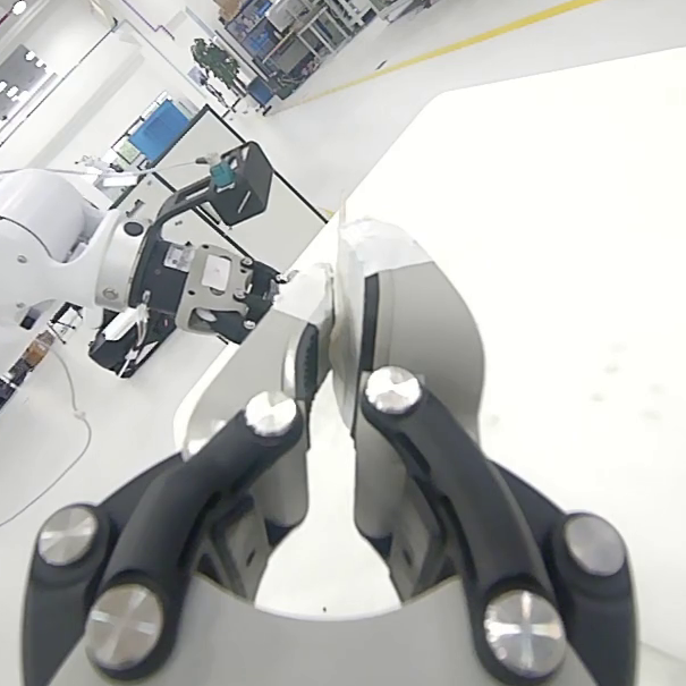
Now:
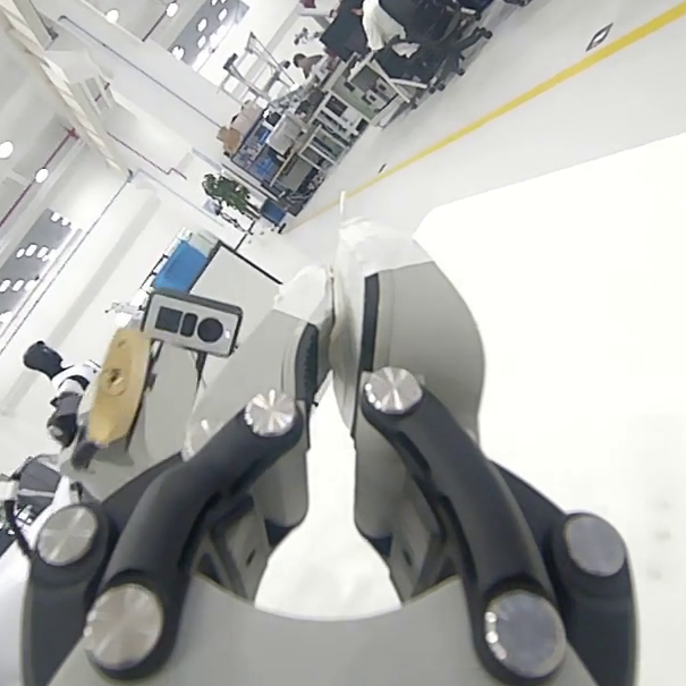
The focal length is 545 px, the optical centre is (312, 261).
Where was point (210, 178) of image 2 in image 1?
[200, 43]
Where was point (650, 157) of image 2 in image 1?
[670, 61]
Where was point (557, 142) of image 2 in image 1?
[563, 68]
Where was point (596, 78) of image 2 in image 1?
[619, 9]
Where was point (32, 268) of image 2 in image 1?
[0, 106]
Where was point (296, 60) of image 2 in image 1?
out of view
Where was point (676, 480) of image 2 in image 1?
[629, 330]
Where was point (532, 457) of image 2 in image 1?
[499, 310]
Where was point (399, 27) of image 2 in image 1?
out of view
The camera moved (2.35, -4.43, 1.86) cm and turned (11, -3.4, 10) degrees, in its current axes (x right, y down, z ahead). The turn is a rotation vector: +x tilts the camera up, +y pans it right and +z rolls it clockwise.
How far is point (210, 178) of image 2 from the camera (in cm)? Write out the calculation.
In image 1: (200, 43)
Lens distortion: small
With the camera's turn undone = (200, 43) rotated by (-11, 3.4, -10) degrees = (213, 176)
Shift in x = 213 - 210 = 3 px, too small to triangulate
Depth ≈ 639.7 cm
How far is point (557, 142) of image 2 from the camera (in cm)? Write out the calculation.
In image 1: (563, 68)
Lens distortion: small
With the camera's turn undone = (563, 68) rotated by (-11, 3.4, -10) degrees = (560, 134)
Shift in y = 134 - 142 = -8 px, too small to triangulate
Depth ≈ 236.2 cm
